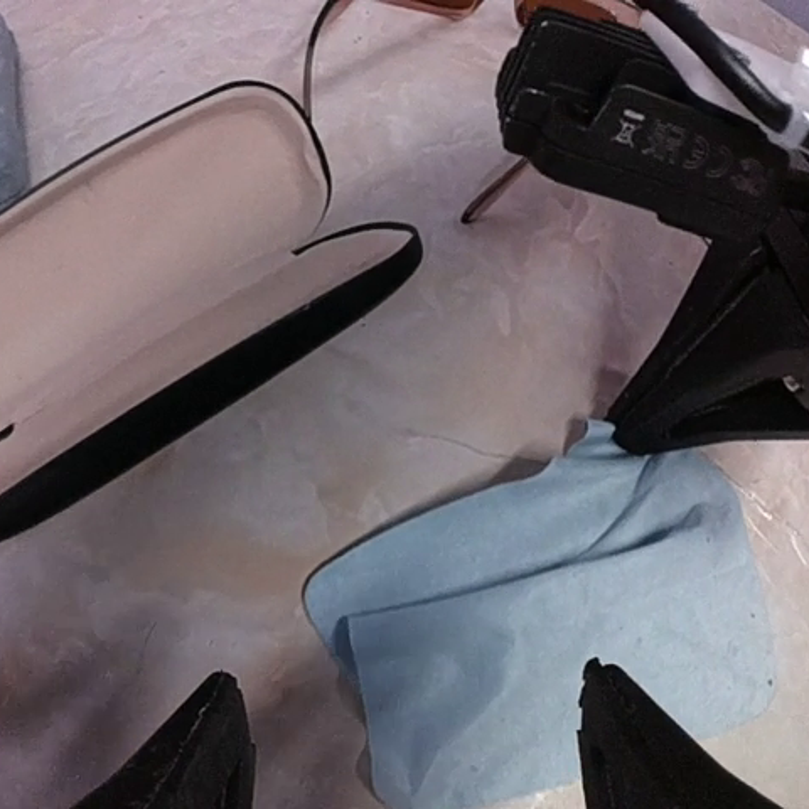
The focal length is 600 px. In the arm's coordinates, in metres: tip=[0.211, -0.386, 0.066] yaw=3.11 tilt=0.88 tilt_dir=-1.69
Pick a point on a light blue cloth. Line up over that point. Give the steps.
Light blue cloth: at (467, 616)
Spot straight below the gripper: (392, 684)
Error right in the image: about 0.021 m
Error up in the image: about 0.020 m
Image right, in the arm's axes = (cos(yaw), sin(yaw)) = (cos(3.11), sin(3.11)) = (-1.000, 0.032)
Image up, in the arm's axes = (-sin(yaw), cos(yaw)) = (-0.032, -1.000)
Move = error right * image right + error up * image up = 0.021 * (-1.000, 0.032) + 0.020 * (-0.032, -1.000) = (-0.022, -0.019) m
Target = tip + move = (0.211, -0.386) + (-0.022, -0.019) = (0.189, -0.405) m
Distance to move = sqrt((-0.022)^2 + (-0.019)^2) = 0.029 m
Lined up already (within 0.02 m)? 0.029 >= 0.02, so no
